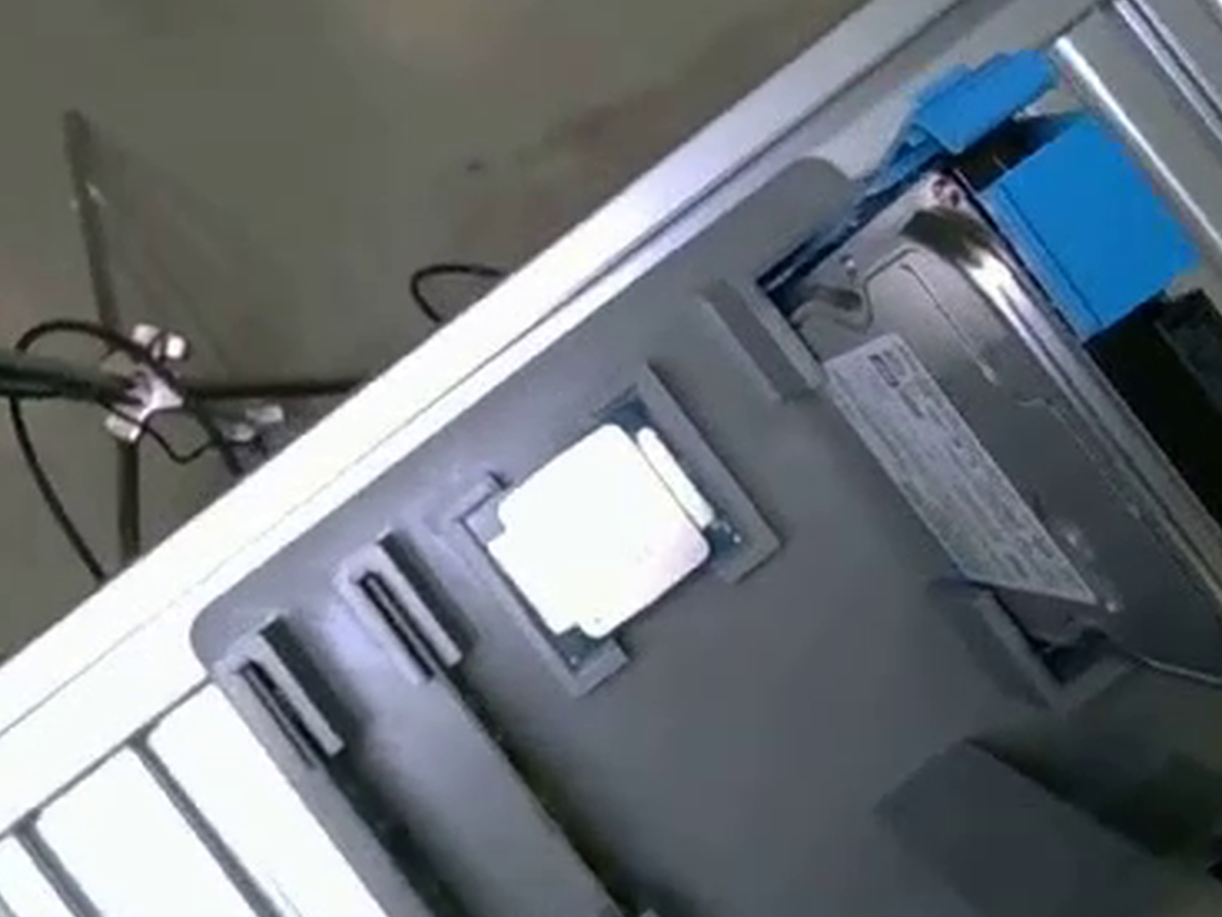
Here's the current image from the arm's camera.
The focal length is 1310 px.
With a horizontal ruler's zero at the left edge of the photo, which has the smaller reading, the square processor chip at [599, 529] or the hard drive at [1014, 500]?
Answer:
the square processor chip
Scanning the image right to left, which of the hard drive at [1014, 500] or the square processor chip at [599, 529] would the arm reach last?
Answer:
the square processor chip
